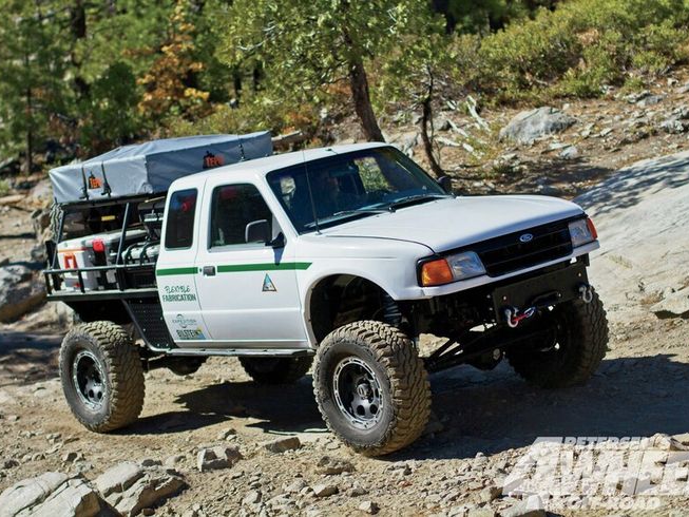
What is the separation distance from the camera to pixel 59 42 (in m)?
28.3

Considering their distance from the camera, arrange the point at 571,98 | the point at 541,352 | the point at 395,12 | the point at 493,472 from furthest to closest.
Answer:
the point at 571,98, the point at 395,12, the point at 541,352, the point at 493,472

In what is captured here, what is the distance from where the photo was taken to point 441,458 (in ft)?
22.5

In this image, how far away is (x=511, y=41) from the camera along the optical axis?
65.6ft

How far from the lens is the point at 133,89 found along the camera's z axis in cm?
2526

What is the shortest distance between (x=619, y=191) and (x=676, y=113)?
406 centimetres

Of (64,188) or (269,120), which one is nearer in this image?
(64,188)

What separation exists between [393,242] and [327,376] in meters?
1.05

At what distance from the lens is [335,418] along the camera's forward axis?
7.21m

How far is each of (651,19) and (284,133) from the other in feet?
22.3

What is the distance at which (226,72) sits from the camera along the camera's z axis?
26.2 meters

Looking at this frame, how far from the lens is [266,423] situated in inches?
348

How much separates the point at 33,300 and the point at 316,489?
1084 centimetres

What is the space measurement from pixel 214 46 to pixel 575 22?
32.0 ft

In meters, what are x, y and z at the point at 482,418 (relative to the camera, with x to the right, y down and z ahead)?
(0.98, 1.13, 7.71)

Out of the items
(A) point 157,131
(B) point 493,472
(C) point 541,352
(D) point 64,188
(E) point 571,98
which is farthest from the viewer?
(A) point 157,131

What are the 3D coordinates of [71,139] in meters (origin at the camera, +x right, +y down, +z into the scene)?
(-7.03, -3.06, 27.96)

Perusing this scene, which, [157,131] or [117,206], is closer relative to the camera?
[117,206]

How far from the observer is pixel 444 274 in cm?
662

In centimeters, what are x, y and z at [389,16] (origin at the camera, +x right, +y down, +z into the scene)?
(59, -316, 1426)

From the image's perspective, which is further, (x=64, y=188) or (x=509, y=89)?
(x=509, y=89)

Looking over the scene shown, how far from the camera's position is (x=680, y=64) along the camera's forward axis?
1818 cm

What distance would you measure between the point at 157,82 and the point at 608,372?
19.5 m
